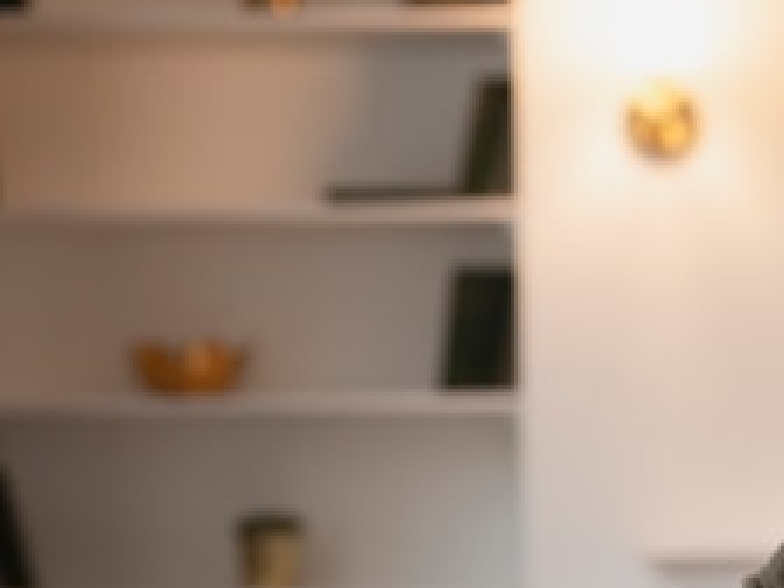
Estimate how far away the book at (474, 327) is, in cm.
592.2
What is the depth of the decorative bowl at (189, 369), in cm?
585.2
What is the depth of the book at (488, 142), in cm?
587.9
